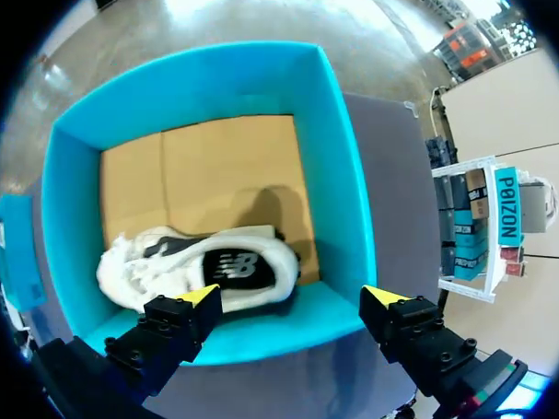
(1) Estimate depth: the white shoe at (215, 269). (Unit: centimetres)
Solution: 21.1 cm or so.
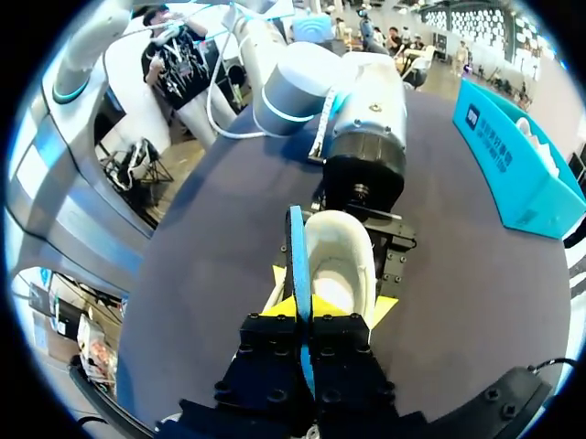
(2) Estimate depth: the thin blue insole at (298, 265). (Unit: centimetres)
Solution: 10.3 cm or so.
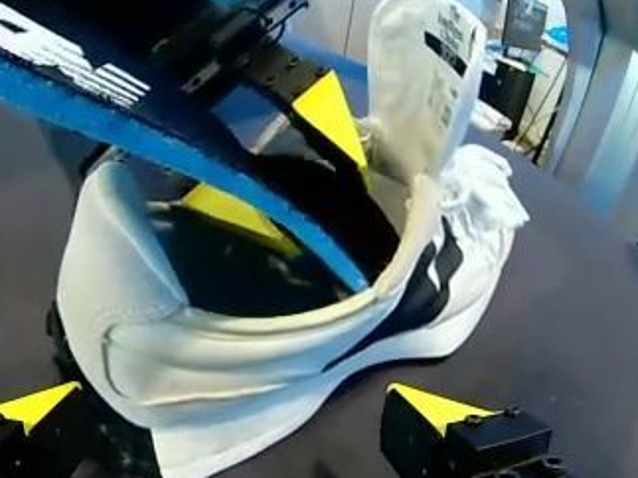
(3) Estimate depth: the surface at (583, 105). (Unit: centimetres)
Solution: 66.4 cm or so.
